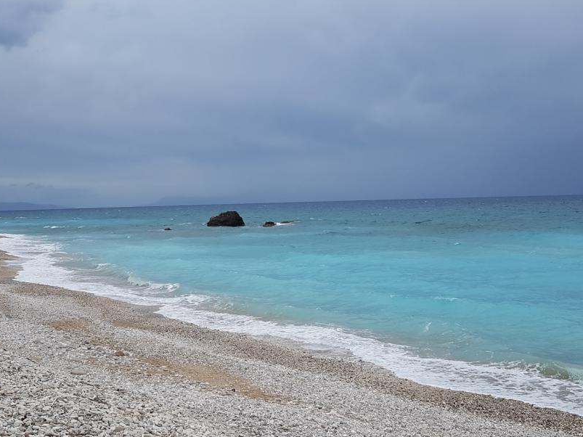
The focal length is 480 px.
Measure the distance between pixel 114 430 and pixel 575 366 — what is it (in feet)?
51.1

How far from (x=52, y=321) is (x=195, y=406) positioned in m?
11.5

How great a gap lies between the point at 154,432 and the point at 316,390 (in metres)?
6.27

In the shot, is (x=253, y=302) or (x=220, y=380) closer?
(x=220, y=380)

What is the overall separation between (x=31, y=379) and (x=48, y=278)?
1053 inches

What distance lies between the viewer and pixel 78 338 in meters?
16.8

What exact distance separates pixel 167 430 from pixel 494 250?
4908cm

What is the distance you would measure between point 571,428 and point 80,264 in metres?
41.4

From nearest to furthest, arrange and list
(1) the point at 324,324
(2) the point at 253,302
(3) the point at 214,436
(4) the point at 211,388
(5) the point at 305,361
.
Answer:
(3) the point at 214,436 → (4) the point at 211,388 → (5) the point at 305,361 → (1) the point at 324,324 → (2) the point at 253,302

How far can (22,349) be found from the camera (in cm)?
1430

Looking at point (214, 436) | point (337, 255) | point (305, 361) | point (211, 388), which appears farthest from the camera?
point (337, 255)

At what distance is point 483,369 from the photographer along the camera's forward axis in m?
16.6

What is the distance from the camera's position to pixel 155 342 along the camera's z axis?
1739 centimetres

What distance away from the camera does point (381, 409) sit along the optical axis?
481 inches

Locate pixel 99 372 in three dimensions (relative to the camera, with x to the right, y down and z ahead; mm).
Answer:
(-5193, 4162, 12958)

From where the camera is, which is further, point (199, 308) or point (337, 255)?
point (337, 255)

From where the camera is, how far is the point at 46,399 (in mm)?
8668

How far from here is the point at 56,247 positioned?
60857 mm

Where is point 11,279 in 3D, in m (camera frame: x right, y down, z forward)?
(-18.87, 4.14, 32.51)

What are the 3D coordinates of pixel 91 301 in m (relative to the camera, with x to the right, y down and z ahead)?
(-10.48, 4.40, 25.28)

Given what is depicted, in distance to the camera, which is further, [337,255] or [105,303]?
[337,255]

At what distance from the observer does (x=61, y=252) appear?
5450 centimetres

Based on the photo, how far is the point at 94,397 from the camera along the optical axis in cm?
946
